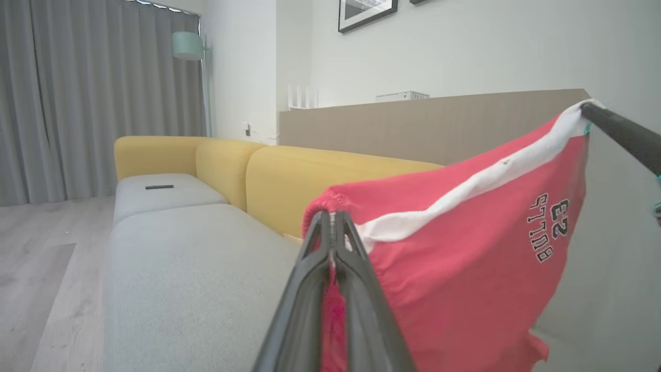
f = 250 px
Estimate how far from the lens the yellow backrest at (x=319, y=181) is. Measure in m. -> 0.90 m
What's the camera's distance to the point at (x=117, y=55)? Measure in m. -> 2.61 m
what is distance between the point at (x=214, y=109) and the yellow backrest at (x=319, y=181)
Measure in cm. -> 252 cm
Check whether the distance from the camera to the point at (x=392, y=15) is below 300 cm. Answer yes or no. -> yes
